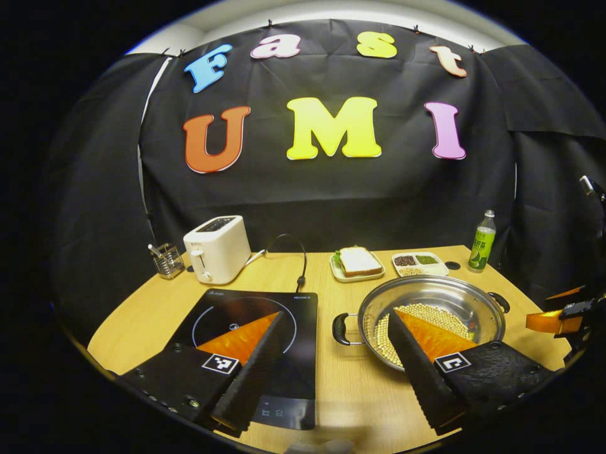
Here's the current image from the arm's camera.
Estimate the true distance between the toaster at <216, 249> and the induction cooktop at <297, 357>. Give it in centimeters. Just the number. 35.0
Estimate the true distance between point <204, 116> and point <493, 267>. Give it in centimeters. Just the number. 148.0
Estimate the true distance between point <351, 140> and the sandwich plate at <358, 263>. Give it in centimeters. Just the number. 46.9
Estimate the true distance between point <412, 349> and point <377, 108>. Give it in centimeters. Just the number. 79.2
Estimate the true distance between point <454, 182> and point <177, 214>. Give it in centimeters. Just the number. 115.1
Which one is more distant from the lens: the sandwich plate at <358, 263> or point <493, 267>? point <493, 267>
